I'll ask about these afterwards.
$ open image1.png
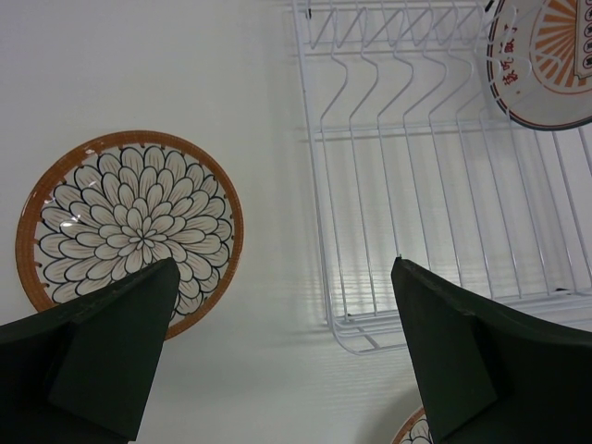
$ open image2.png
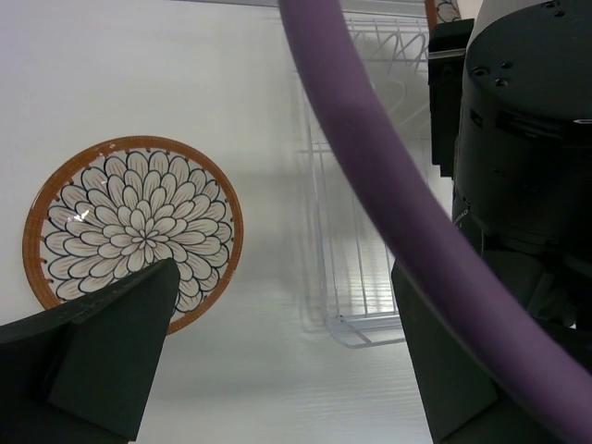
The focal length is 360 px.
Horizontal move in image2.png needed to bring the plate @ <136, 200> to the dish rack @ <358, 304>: right.
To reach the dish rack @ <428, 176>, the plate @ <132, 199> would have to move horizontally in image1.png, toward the right.
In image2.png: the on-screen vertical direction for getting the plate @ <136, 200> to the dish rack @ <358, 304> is down
